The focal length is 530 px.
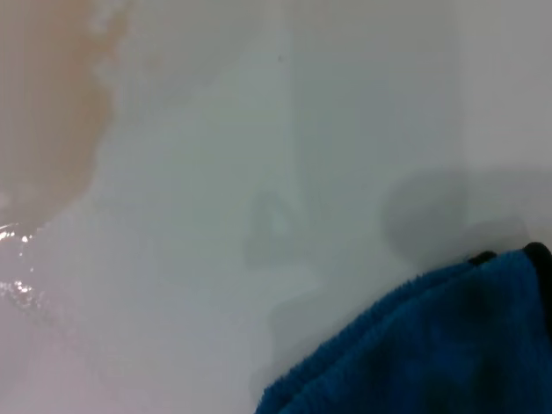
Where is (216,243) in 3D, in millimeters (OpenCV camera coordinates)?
(-22, 14, 196)

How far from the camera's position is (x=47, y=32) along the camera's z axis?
0.19m

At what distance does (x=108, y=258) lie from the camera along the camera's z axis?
0.640ft

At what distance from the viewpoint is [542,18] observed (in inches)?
7.58

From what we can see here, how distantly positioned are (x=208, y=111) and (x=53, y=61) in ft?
0.18

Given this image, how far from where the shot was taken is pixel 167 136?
19.3 centimetres

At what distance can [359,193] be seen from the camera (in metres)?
0.20

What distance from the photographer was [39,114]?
191 millimetres

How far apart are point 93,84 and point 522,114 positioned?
155 millimetres

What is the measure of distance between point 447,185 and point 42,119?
14.8 cm

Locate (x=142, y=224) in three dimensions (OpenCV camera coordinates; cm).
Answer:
(-4.8, 0.6, 19.5)

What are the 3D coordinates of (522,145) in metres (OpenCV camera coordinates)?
(0.091, -0.023, 0.196)

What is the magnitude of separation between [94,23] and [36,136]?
45 millimetres

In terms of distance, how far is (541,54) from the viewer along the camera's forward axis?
193 millimetres

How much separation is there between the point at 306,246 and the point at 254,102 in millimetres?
56

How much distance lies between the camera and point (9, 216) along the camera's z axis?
193mm

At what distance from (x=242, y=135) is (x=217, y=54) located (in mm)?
30

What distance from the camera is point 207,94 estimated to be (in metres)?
0.19
